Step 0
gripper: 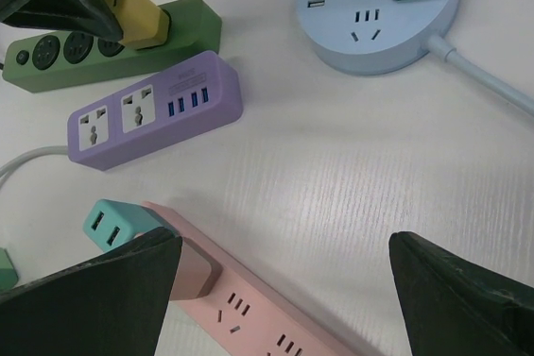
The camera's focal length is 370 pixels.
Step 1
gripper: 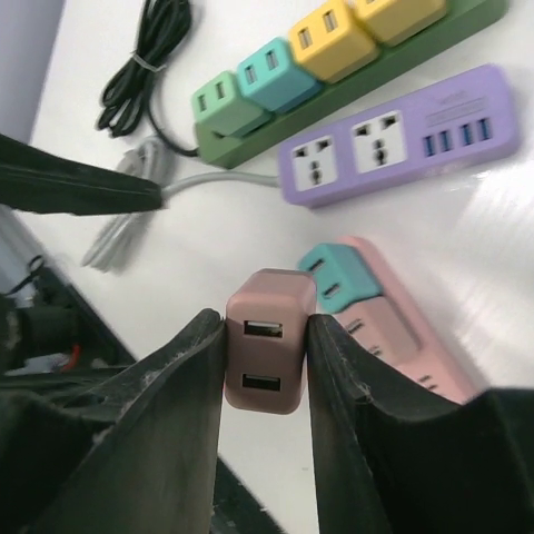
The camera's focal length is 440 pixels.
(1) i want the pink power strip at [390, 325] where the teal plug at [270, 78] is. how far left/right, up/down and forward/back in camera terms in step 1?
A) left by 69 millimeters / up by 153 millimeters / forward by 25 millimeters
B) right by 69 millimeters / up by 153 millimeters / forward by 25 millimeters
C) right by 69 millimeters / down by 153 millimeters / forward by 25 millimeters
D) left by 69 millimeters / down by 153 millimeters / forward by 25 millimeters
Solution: A) left by 69 millimeters / up by 153 millimeters / forward by 25 millimeters
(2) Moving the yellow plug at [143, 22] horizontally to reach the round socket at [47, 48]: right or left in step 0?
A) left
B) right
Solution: A) left
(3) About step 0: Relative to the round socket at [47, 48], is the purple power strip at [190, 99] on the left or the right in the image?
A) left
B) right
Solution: B) right
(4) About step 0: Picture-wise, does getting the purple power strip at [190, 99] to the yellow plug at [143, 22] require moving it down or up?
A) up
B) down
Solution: A) up
